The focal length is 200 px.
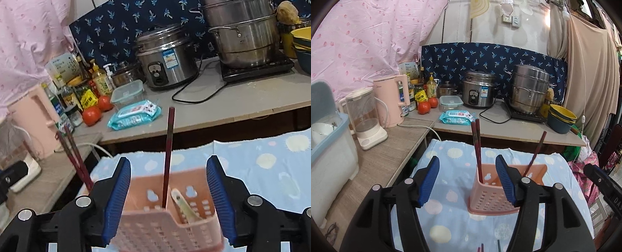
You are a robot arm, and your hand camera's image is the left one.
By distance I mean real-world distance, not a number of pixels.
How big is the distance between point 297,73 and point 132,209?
701 mm

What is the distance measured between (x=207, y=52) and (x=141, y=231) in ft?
3.34

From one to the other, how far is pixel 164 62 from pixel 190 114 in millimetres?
287

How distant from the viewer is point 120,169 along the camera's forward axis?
110 millimetres

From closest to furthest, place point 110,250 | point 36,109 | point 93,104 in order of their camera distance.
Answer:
1. point 110,250
2. point 36,109
3. point 93,104

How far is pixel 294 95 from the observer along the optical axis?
0.50m

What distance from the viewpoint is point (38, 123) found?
648 mm

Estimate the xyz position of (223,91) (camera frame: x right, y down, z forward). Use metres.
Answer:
(0.240, -0.121, 0.687)

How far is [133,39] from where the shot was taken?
43.18 inches

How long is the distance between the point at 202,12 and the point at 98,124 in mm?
619

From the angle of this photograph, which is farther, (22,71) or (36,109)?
(22,71)

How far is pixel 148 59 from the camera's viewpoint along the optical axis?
82.3 centimetres

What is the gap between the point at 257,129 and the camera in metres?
0.61

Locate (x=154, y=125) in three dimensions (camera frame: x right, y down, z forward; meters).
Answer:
(-0.002, -0.003, 0.661)

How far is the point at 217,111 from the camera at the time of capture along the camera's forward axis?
591mm

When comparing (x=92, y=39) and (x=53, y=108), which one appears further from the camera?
(x=92, y=39)

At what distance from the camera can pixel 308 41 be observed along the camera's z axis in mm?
457

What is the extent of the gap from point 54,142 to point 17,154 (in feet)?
0.50

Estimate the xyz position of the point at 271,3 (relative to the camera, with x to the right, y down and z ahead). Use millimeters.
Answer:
(403, -428, 535)

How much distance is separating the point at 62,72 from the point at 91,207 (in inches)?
45.41

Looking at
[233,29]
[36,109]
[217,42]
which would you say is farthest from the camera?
[217,42]

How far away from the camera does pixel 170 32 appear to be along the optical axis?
77.5 cm

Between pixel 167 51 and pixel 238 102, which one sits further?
pixel 167 51
